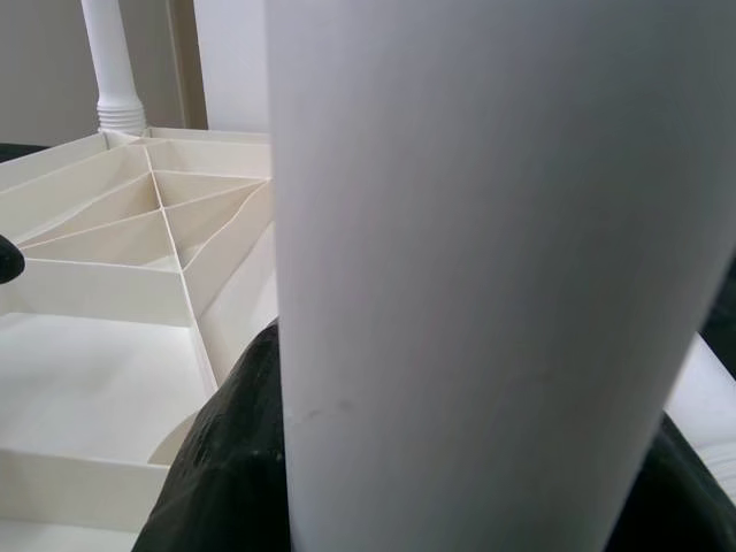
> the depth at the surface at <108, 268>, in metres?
0.255 m
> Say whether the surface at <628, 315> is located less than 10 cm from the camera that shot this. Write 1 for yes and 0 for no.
1
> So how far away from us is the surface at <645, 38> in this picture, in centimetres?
4.1 cm
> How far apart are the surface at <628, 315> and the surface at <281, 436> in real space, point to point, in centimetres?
4.5 cm
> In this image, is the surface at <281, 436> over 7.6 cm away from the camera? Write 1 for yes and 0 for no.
0
